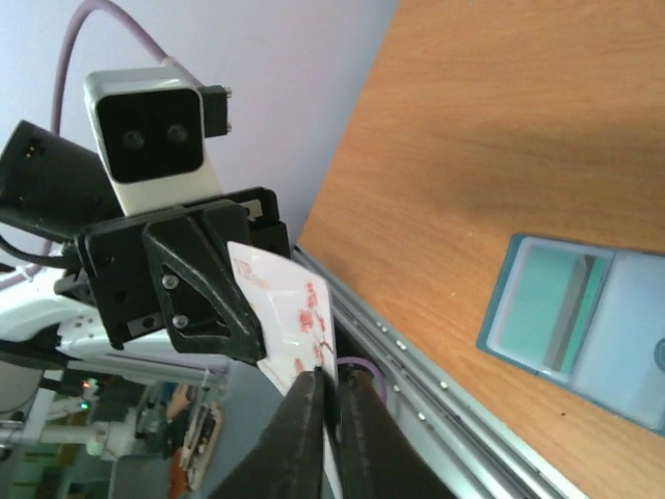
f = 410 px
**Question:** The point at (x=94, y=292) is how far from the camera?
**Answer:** 18.6cm

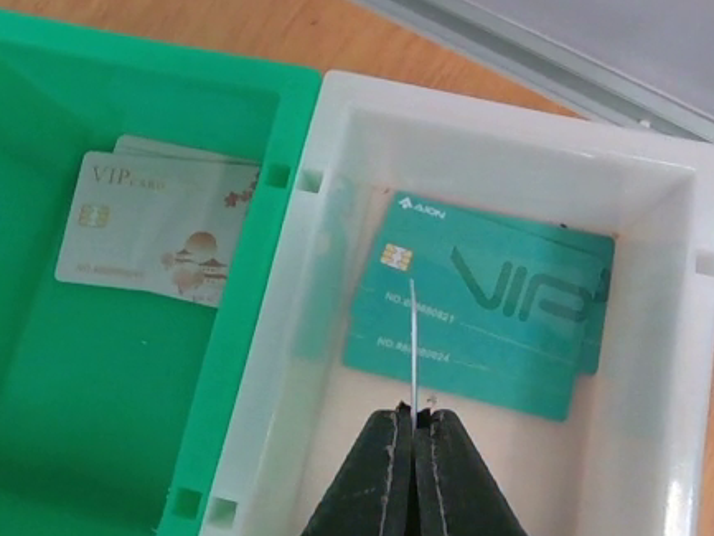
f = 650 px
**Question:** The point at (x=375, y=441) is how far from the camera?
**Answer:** 8.3cm

